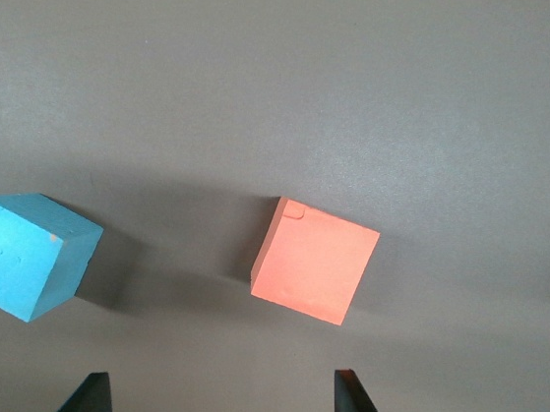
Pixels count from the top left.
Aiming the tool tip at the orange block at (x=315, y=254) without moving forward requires 2.0 in to the right and 1.6 in up.
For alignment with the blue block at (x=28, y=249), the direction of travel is left.
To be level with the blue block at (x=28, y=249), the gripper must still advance 3.1 in.
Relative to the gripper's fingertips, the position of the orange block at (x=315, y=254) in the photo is higher.
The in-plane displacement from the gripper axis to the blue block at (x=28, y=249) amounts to 4.9 in to the left and 1.7 in up.
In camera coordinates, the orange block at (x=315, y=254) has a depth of 8.9 in.
